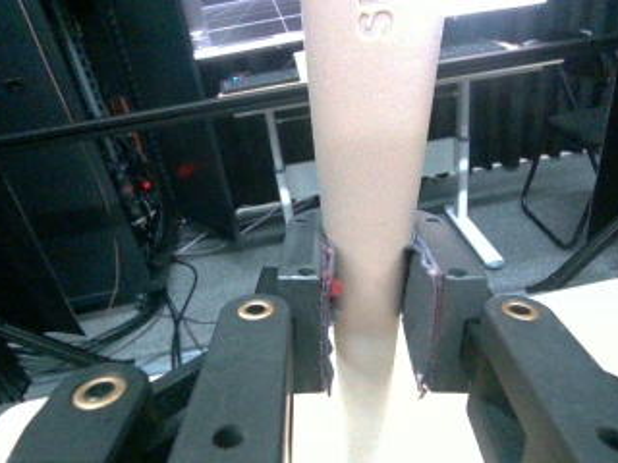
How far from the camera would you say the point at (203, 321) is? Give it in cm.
152.8 cm
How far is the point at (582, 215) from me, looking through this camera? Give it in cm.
175.1 cm
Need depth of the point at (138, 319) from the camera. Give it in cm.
153.7 cm
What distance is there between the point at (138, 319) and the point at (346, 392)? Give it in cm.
157.3 cm
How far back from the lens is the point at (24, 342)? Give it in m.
1.243 m
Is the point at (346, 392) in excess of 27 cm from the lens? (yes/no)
no
